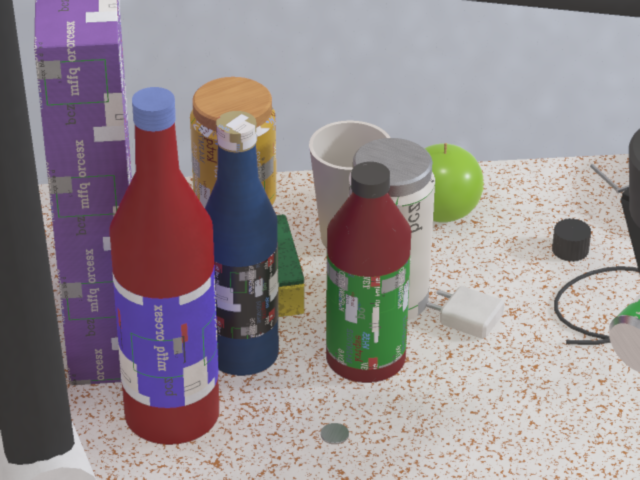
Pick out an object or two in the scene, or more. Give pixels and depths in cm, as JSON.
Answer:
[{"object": "bottle", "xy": [243, 252], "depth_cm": 148.3}]

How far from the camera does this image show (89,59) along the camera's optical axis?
1.360 metres

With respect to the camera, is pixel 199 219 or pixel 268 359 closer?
pixel 199 219

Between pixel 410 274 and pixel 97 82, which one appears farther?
pixel 410 274

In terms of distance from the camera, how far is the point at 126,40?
2.032m

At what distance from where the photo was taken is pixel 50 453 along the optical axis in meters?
1.256

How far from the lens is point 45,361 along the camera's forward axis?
1209mm

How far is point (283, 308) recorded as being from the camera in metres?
1.612

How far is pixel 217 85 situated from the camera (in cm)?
169.1

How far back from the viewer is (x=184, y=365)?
1.453 m

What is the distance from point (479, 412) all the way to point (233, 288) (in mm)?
220

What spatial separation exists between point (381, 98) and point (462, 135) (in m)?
0.108

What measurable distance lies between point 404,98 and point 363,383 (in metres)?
0.620

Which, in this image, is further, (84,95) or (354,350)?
(354,350)

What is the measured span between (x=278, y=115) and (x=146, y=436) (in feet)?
2.232

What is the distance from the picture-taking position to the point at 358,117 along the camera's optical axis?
2122 mm

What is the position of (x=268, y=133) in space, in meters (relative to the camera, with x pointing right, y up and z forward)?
(-0.045, 0.093, 1.676)

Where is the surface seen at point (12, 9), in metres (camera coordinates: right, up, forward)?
(-0.171, 0.128, 1.065)
